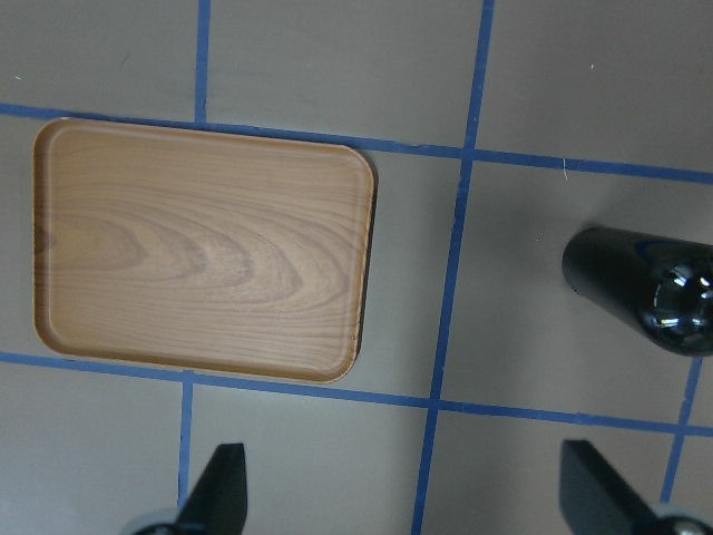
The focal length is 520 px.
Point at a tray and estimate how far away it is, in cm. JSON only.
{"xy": [194, 250], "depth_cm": 48.5}
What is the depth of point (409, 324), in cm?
49.3
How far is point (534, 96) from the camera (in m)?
0.45
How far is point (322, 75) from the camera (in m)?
0.46
